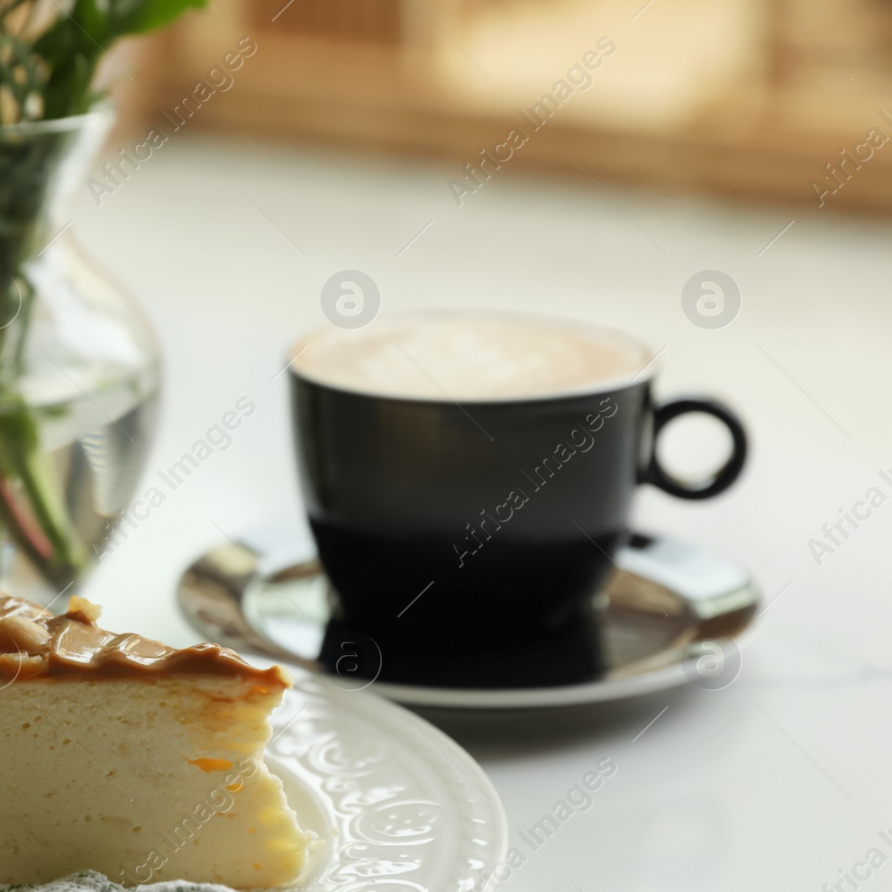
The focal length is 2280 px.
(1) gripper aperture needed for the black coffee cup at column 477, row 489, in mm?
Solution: 93 mm
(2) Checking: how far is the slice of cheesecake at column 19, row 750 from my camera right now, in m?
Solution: 0.473 m
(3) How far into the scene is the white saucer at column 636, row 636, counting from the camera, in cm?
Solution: 55.4 cm
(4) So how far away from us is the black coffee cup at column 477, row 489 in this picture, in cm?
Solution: 53.8 cm
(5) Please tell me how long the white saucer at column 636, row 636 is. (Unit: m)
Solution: 0.142 m
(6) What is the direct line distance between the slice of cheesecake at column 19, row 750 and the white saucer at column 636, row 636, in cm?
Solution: 16.6 cm
